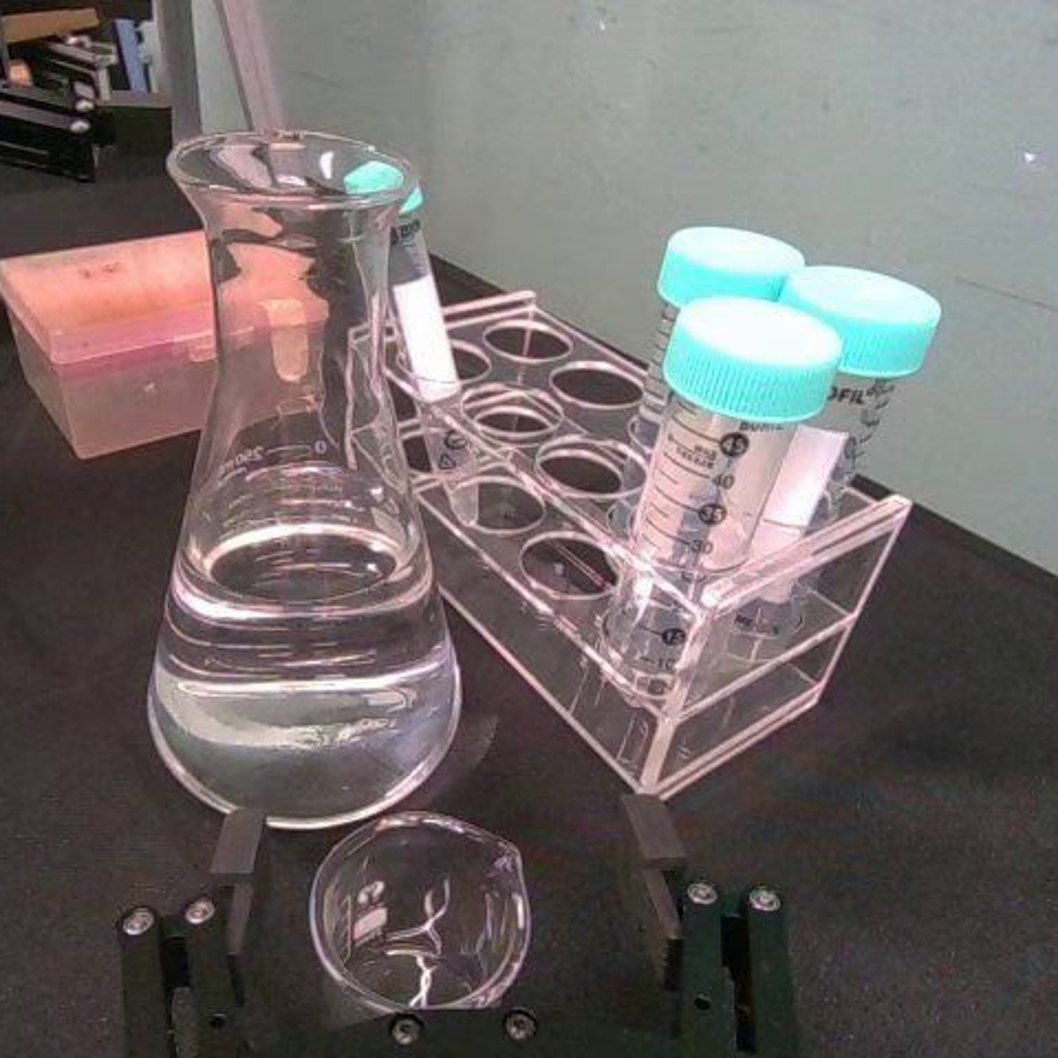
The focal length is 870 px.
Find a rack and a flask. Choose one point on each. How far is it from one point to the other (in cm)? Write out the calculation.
Rack: pixel (662, 746), depth ≈ 21.8 cm
Flask: pixel (300, 554), depth ≈ 18.9 cm
Difference across the image ≈ 10.0 cm
Depth difference = 21.8 − 18.9 = 2.9 cm
Straight-line distance = √(difference across the image² + depth difference²) = √(10.0² + 2.9²) = 10.4 cm
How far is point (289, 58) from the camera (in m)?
1.234
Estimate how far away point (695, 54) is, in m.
0.745
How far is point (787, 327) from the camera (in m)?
0.181
